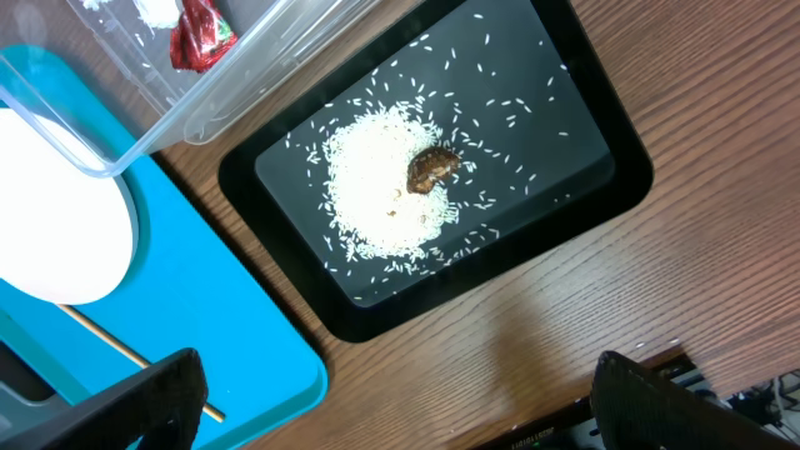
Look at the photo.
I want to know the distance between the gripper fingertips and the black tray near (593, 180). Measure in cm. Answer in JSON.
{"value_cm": 26.7}
